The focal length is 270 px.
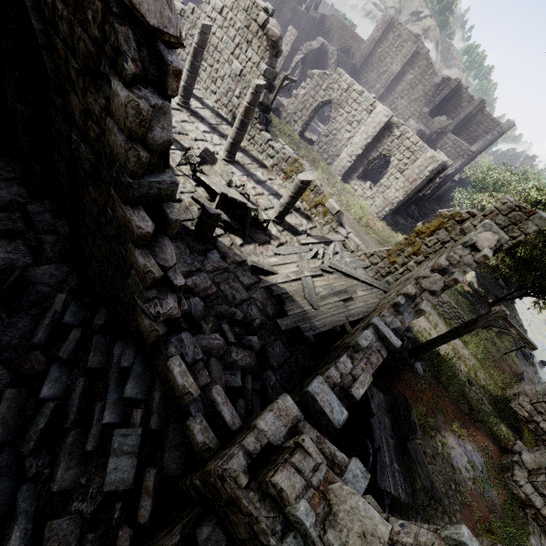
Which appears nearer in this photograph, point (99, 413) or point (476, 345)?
point (99, 413)

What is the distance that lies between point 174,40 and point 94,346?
15.0 ft

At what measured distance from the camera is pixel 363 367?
5727mm

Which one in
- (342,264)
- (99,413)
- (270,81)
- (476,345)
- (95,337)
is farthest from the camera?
(476,345)

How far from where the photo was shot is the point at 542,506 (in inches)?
416

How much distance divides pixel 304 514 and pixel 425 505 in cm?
662

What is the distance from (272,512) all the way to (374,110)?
24.6 metres

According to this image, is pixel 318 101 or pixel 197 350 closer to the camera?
pixel 197 350

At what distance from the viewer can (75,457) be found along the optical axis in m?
3.75

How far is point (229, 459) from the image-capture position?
10.2ft

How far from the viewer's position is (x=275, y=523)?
2.78m

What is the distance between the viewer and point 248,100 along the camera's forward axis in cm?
1020

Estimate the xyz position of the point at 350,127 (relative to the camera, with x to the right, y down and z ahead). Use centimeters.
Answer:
(627, -1182, 2219)

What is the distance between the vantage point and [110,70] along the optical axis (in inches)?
114

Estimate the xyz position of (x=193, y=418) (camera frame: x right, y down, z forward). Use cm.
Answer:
(-117, 213, 400)

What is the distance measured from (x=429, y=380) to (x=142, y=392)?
12735 mm

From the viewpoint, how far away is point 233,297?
7660 millimetres

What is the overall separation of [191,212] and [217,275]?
251 cm

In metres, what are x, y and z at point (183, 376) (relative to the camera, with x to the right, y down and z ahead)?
(-1.29, 1.50, 3.94)

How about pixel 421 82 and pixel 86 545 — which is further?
pixel 421 82

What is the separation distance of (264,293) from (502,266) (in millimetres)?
17898

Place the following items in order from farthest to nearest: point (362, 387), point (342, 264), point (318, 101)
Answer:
point (318, 101) > point (342, 264) > point (362, 387)

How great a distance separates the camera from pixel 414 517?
755cm
